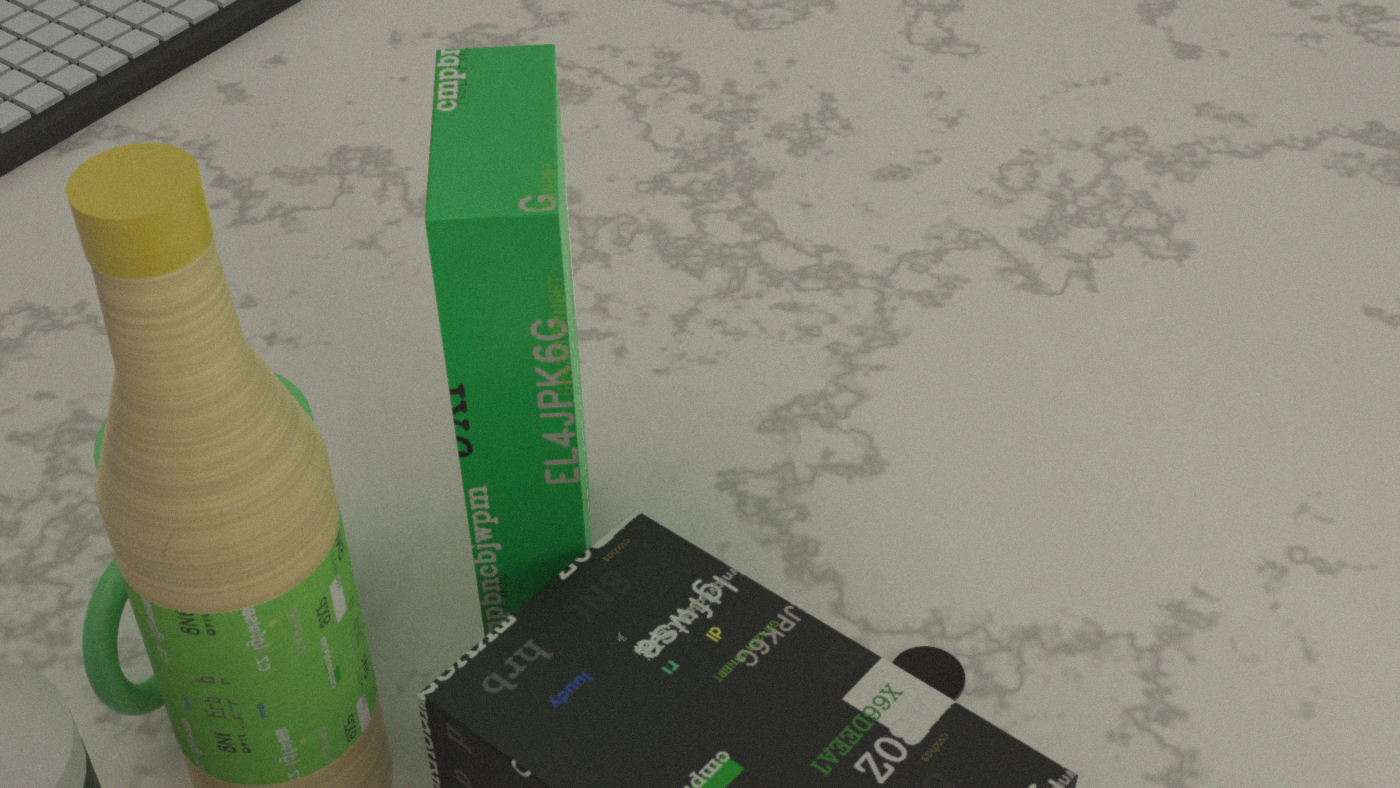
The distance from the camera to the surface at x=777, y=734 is 511 millimeters.
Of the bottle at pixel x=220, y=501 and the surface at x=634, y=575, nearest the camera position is the bottle at pixel x=220, y=501.
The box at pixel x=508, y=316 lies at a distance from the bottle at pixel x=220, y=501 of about 96 millimeters.
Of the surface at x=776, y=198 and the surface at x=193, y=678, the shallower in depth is the surface at x=193, y=678.
